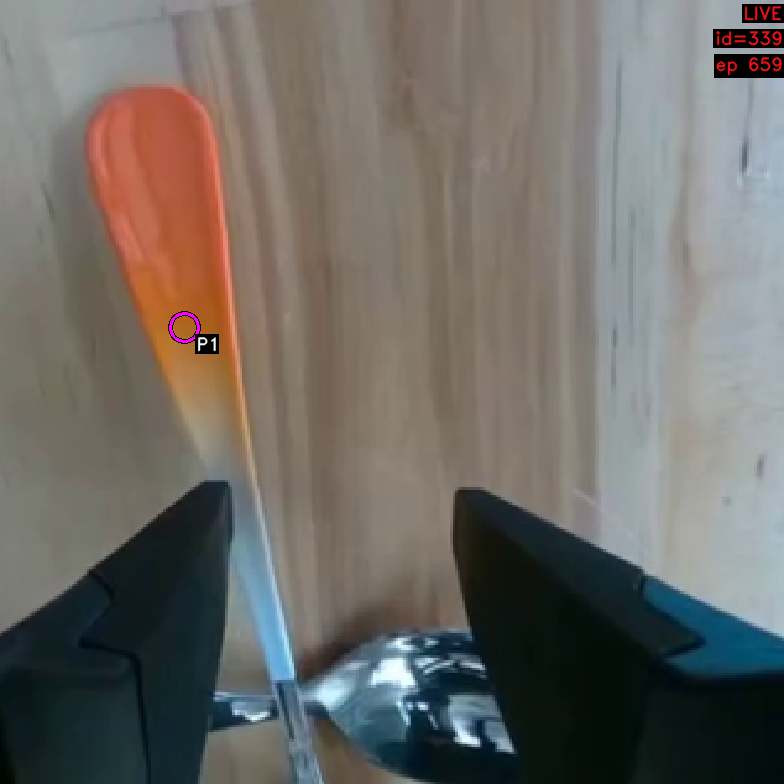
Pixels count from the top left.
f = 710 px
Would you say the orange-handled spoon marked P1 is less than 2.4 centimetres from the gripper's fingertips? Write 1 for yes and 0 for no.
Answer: 0
